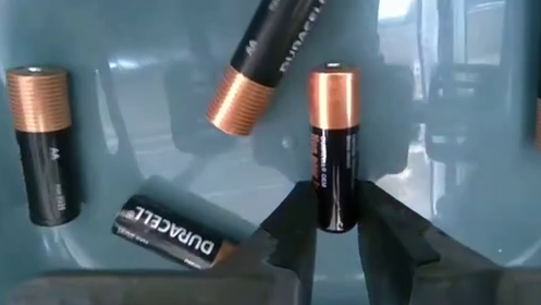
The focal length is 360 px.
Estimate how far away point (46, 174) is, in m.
0.105
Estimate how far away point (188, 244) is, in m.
0.114
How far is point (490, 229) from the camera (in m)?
0.116
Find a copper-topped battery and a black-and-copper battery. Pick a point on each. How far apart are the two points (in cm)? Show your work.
Copper-topped battery: at (37, 85), depth ≈ 9.7 cm
Black-and-copper battery: at (294, 0), depth ≈ 8.6 cm
Offset in the image plane ≈ 7.4 cm
Depth offset = 9.7 - 8.6 = 1.1 cm
Straight-line distance = √(offset in the image plane² + depth offset²) = √(7.4² + 1.1²) = 7.5 cm
